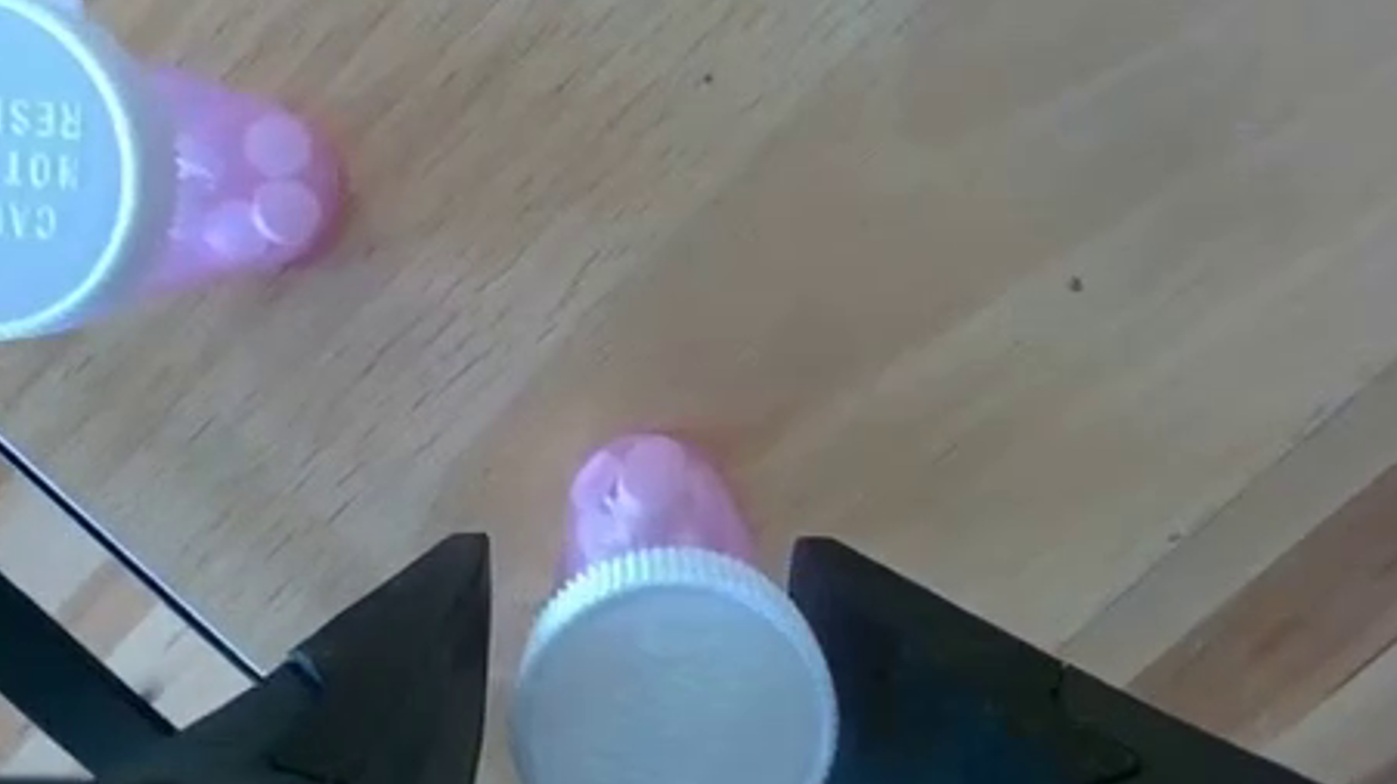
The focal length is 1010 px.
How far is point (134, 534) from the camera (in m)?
0.145
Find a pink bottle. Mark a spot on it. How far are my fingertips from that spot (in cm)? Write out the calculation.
Where the fingertips would meet: at (659, 587), depth ≈ 11.0 cm
Pink bottle: at (661, 683), depth ≈ 7.8 cm
Forward = object depth - fingertip depth = 7.8 - 11.0 = -3.2 cm
Right of the fingertips ≈ -0.3 cm
Down from the fingertips ≈ 0.2 cm
Total distance = √(forward² + right² + down²) = √((-3.2)² + (-0.3)² + 0.2²) = 3.2 cm
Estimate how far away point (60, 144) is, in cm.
7.4
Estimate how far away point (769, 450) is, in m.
0.138
